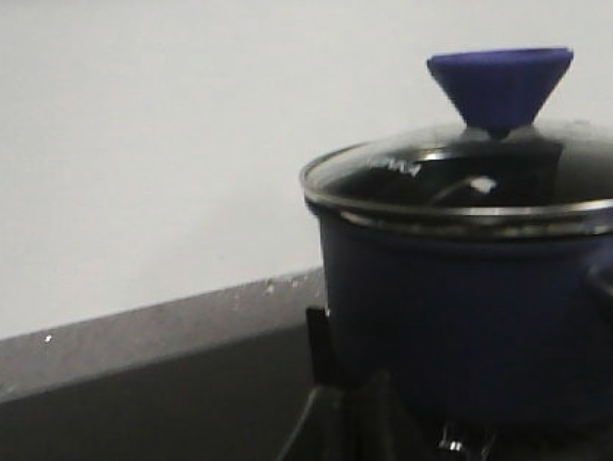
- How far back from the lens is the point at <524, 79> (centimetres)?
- 26.7 cm
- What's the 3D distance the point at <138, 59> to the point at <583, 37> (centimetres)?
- 36.5 cm
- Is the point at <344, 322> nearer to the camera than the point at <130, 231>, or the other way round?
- the point at <344, 322>
